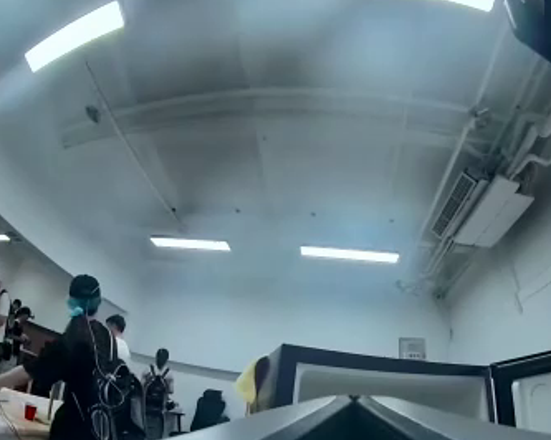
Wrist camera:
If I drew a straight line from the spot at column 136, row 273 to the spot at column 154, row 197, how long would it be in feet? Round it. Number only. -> 6
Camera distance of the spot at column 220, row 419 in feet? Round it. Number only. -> 11
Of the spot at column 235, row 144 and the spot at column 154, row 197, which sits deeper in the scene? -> spot at column 154, row 197
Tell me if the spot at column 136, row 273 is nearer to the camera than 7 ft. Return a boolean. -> false
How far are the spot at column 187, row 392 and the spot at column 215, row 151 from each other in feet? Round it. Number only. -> 12
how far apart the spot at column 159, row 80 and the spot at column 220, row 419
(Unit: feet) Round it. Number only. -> 15
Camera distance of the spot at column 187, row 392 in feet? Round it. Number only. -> 12
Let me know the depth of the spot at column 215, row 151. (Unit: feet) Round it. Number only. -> 10
